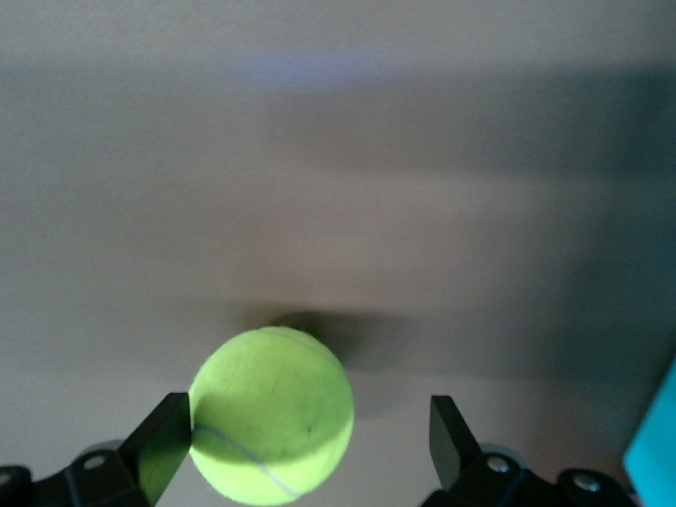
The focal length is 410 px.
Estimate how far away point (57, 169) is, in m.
0.15
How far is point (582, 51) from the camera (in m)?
0.12
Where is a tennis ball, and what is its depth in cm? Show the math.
Pixel: (270, 395)
Opposite edges: (192, 418), (353, 415)
Apparent span = sqrt((353 - 192)**2 + (418 - 415)**2) = 161 px
Actual span ~ 5.8 cm
Depth = focal length * actual span / apparent span = 410 * 5.8 / 161 = 14.8 cm
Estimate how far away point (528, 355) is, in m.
0.18
